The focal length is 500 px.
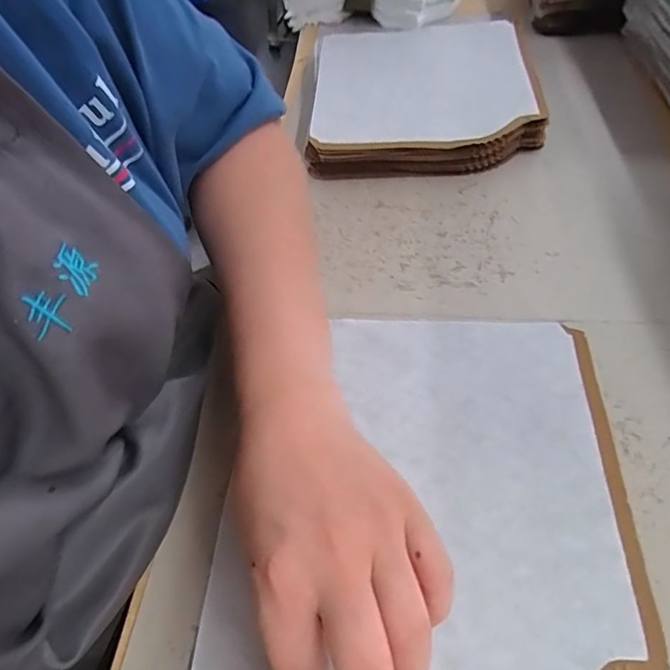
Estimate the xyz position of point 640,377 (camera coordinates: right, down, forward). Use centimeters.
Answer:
(19.3, 2.7, 31.1)

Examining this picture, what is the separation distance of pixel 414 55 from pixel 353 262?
0.295m

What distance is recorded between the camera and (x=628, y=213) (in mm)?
409

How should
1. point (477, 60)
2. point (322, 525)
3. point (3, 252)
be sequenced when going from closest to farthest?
point (3, 252)
point (322, 525)
point (477, 60)

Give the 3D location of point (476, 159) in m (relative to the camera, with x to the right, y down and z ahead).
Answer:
(0.127, -0.157, 0.448)

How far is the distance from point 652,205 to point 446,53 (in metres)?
0.264

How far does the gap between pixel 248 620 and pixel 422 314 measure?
8.69 inches

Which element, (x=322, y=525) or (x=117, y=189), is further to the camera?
(x=117, y=189)

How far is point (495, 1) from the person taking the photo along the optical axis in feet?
2.452

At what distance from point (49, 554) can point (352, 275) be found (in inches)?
10.56

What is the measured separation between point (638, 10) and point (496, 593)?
608mm

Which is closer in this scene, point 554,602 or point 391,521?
point 391,521

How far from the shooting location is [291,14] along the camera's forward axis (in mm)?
676

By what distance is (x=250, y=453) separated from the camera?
225mm

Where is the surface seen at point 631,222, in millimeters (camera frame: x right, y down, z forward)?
(242, -92, 405)

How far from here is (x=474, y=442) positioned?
294 millimetres

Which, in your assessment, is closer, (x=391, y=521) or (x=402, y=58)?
(x=391, y=521)

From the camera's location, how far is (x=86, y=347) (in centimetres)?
18.9

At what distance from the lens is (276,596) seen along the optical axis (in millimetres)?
186

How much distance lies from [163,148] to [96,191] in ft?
0.225

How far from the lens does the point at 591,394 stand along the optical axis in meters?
0.309

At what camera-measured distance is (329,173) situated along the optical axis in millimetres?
461

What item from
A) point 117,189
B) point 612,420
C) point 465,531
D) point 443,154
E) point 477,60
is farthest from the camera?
point 477,60
